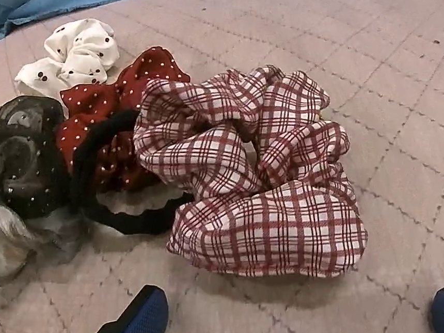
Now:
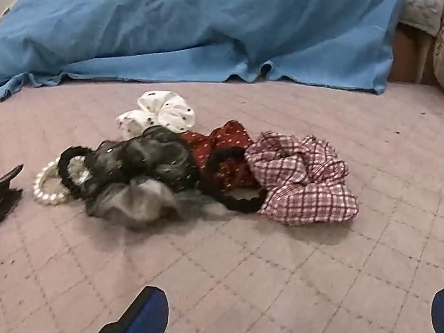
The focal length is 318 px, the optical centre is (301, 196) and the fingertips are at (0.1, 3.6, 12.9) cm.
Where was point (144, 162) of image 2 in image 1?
out of view
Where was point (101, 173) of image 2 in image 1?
out of view
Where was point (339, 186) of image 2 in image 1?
[322, 193]
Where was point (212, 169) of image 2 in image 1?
[86, 166]
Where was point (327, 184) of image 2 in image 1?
[294, 189]
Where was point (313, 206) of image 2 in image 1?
[260, 251]
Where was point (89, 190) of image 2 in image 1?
out of view
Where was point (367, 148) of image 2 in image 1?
[392, 69]
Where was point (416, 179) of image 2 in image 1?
out of view
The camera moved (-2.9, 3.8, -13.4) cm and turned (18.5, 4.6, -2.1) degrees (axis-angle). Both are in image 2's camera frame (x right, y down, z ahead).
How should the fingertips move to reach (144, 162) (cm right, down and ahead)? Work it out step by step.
Same point in image 1: out of view, so can't triangulate
Estimated depth ≈ 20.6 cm
Right of the camera ≈ -11.2 cm
Down from the camera ≈ -2.5 cm
Offset = (right, down, depth) − fingertips = (-11.2, -2.5, 20.6) − (0.1, 3.6, 12.9) = (-11.3, -6.1, 7.7) cm
Between the fingers? no
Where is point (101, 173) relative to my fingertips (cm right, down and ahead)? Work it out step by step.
Same point in image 1: out of view, so can't triangulate
Estimated depth ≈ 20.0 cm
Right of the camera ≈ -14.7 cm
Down from the camera ≈ -1.7 cm
Offset = (right, down, depth) − fingertips = (-14.7, -1.7, 20.0) − (0.1, 3.6, 12.9) = (-14.8, -5.3, 7.1) cm
Between the fingers? no
